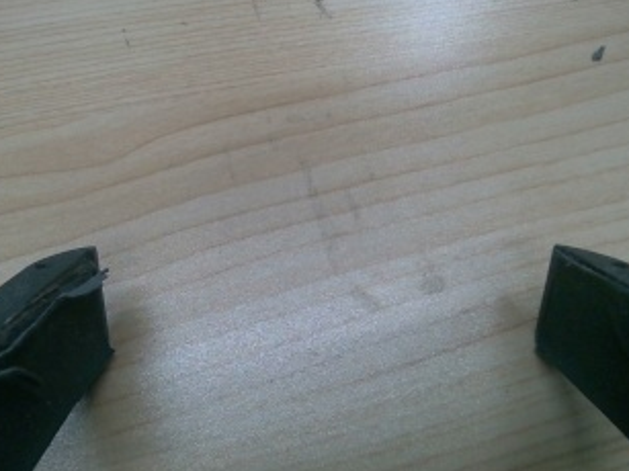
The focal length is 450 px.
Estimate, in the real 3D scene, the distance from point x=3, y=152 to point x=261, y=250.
7.7 centimetres
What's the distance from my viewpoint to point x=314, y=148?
12.3 centimetres
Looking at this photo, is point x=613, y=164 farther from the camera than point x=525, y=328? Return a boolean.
true
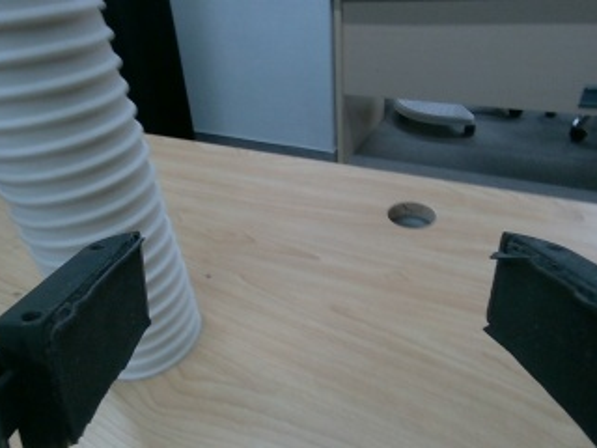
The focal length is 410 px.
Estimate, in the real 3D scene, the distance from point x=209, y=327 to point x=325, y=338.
9.4 centimetres
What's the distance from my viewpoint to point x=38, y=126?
18.3 centimetres
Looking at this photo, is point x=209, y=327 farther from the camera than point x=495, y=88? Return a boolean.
false
